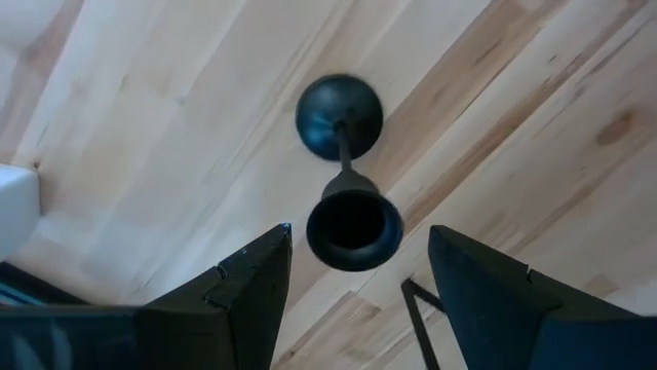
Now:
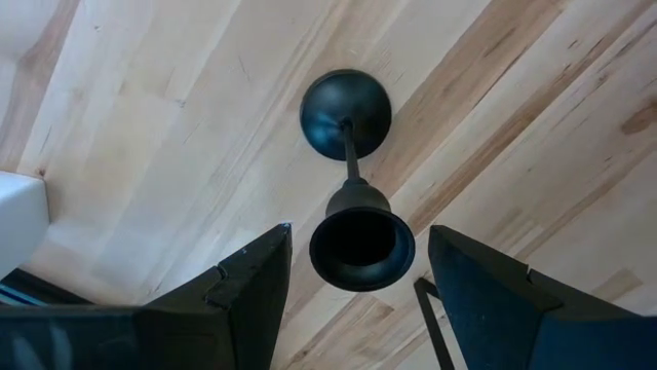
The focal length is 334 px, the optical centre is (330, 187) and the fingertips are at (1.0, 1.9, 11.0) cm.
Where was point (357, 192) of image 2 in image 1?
[350, 179]
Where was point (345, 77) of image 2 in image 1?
[339, 81]
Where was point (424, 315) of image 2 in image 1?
[411, 316]
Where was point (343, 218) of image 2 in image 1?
[337, 200]
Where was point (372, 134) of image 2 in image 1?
[364, 136]
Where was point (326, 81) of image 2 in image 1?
[322, 84]
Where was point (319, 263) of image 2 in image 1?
[315, 244]
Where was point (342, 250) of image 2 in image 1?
[336, 232]
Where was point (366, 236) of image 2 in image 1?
[360, 220]
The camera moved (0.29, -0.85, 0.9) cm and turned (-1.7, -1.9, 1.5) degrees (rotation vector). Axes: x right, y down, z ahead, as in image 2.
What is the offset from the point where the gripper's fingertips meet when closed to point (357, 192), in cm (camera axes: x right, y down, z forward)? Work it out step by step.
In image 1: (350, 179)
Lens distortion: small
Corrected for the turn = (350, 179) rotated by (1.7, 1.9, -1.5) degrees = (361, 168)
Disparity in y = 168 - 192 = -24 px
Pixels from centre = 168 - 187 = -19 px
Depth = (focal length * move down - pixels from centre * move ahead) / disparity = (334 * (-0.85) - (-19) * 0.9) / (-24) = (-283.9 - (-17.1)) / (-24) = -266.8 / (-24) = 11.1 cm
Right of the camera = (x - centre x) * depth / focal length = (357 - 330) * 11.1 / 334 = 0.9 cm
Down from the camera = (y - centre y) * depth / focal length = (192 - 187) * 11.1 / 334 = 0.2 cm
Offset = (right, down, depth) - fingertips = (0.9, 0.2, 11.1) - (1.0, 1.9, 11.0) = (-0.1, -1.7, 0.1) cm
If I closed now, would that point be between the fingertips? maybe
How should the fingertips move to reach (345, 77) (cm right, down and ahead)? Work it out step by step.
In image 1: (339, 81)
Lens distortion: small
Corrected for the turn = (339, 81) rotated by (1.7, 1.9, -1.5) degrees = (347, 69)
Disparity in y = 69 - 77 = -8 px, too small to triangulate
Depth by eye ≈ 23.6 cm
Right of the camera = (x - centre x) * depth / focal length = (345 - 330) * 23.6 / 334 = 1.1 cm
Down from the camera = (y - centre y) * depth / focal length = (77 - 187) * 23.6 / 334 = -7.8 cm
Offset = (right, down, depth) - fingertips = (1.1, -7.8, 23.6) - (1.0, 1.9, 11.0) = (0.1, -9.7, 12.6) cm
If I closed now, would that point be between the fingertips? no
